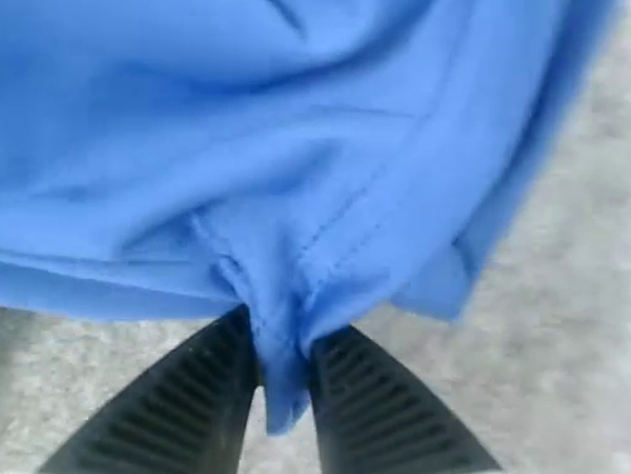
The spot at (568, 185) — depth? around 0.146 meters
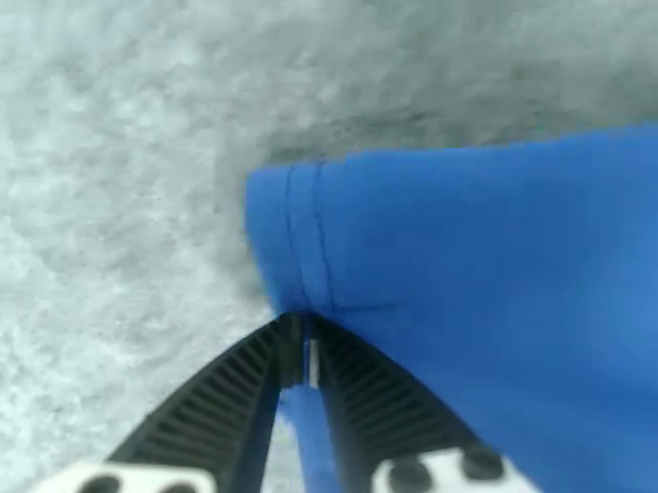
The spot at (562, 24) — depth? around 0.110 meters
